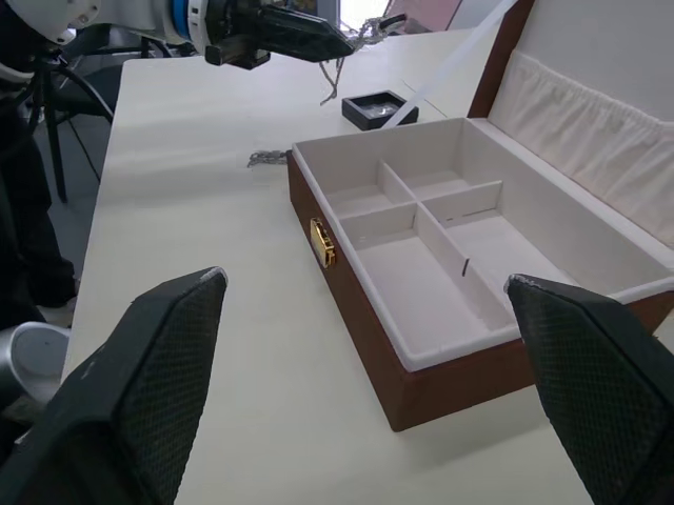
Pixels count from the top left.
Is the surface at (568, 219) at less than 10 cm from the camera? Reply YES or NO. NO
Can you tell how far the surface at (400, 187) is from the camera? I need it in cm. 33.2 cm
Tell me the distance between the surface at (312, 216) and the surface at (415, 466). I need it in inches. 6.7 in
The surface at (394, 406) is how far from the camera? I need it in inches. 7.9 in
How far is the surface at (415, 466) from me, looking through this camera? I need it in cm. 19.9 cm
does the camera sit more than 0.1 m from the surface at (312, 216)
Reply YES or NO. YES
